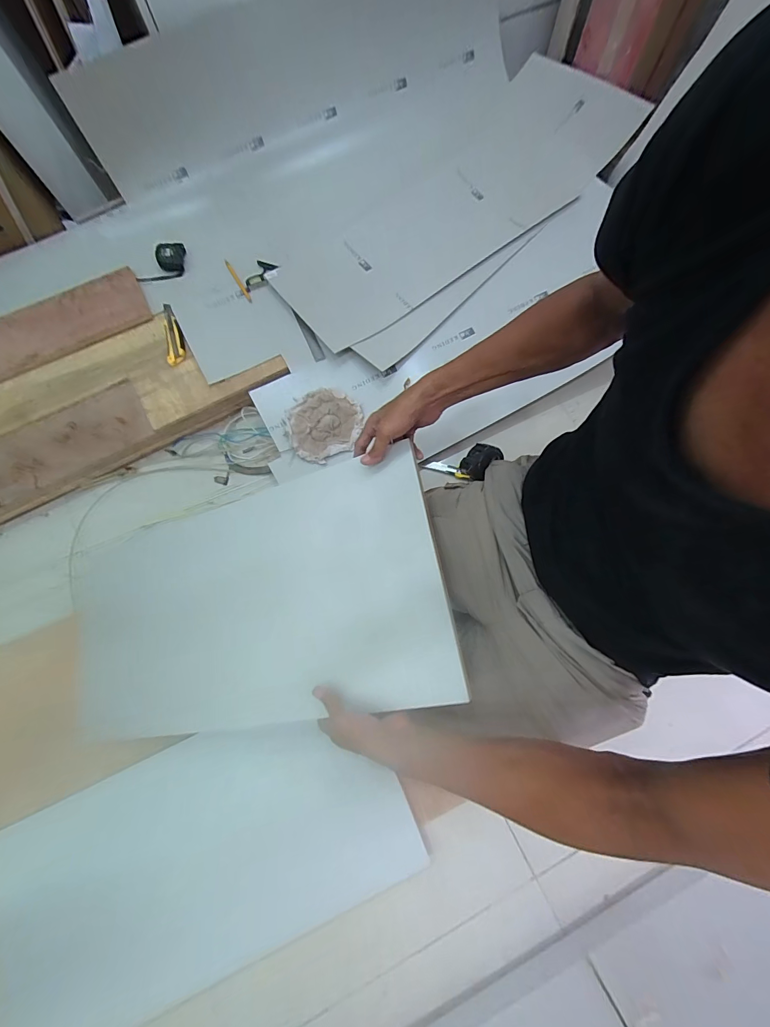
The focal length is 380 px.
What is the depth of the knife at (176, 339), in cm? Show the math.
Opposite edges: (167, 304), (174, 367)
Physical size across the view ~ 14.7 cm
Apparent size = sqrt((174 - 167)**2 + (367 - 304)**2) = 63 px
Depth = focal length * physical size / apparent size = 380 * 14.7 / 63 = 88.7 cm
